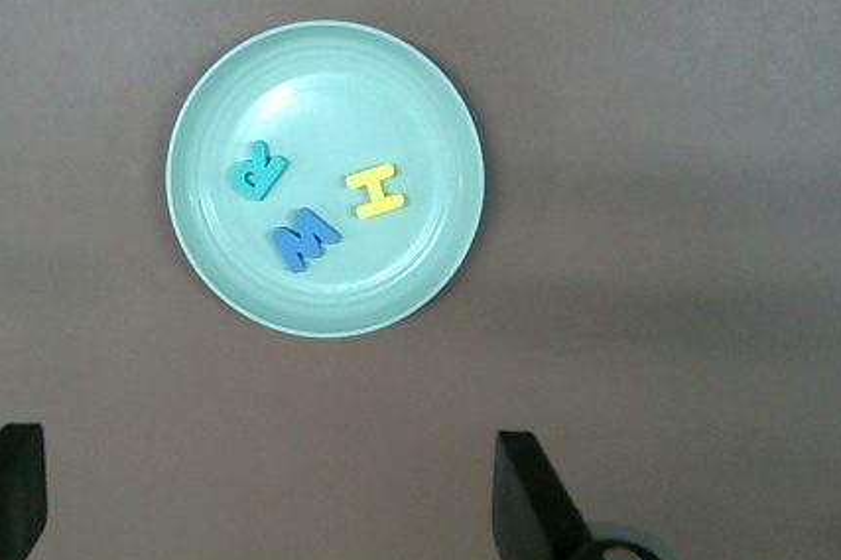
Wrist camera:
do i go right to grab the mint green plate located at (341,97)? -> yes
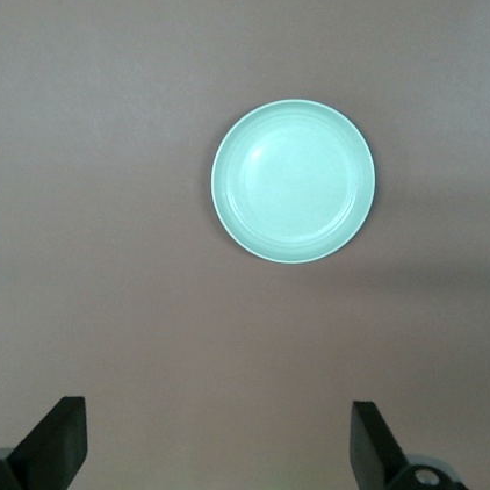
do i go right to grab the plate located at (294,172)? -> yes
